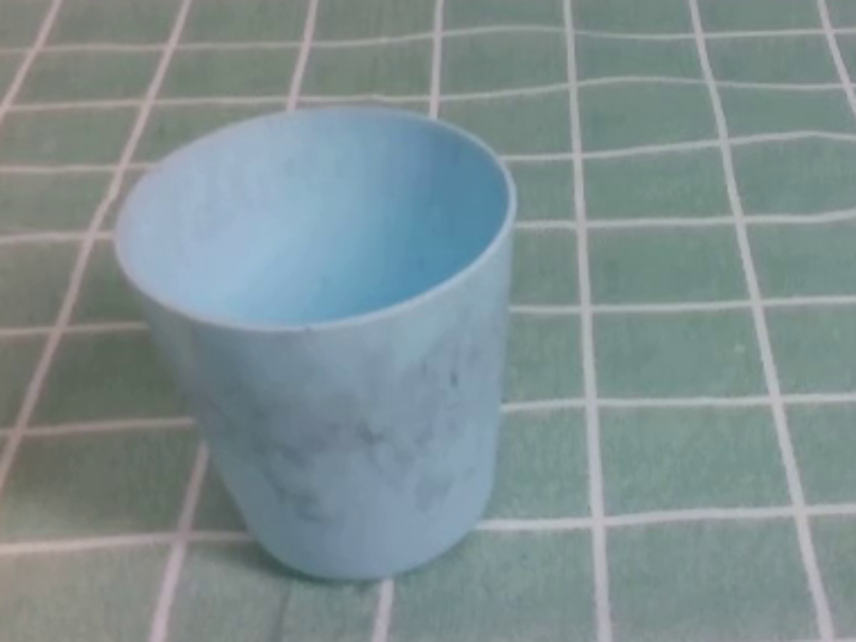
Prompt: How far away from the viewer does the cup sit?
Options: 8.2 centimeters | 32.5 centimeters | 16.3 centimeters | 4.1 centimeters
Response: 32.5 centimeters

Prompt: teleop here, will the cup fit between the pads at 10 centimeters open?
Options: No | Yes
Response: Yes

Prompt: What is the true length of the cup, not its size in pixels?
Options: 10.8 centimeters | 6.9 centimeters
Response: 10.8 centimeters

